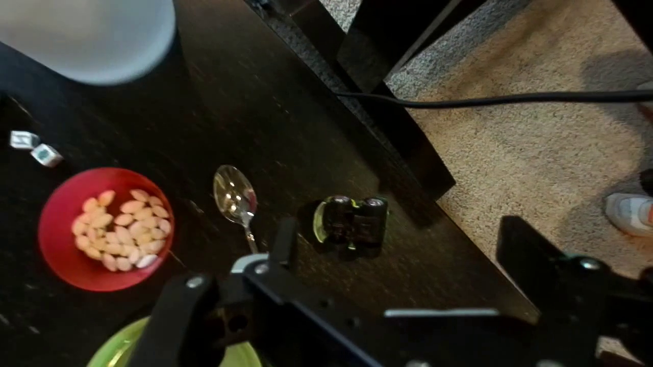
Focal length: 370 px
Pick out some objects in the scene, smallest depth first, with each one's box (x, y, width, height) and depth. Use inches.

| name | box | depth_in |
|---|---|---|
| red bowl | [38, 167, 136, 125] | 14.5 |
| white letter bead | [10, 130, 30, 20] | 15.7 |
| white letter bead | [31, 144, 32, 24] | 15.8 |
| silver spoon | [213, 165, 46, 88] | 16.4 |
| white shoe | [605, 193, 48, 44] | 36.1 |

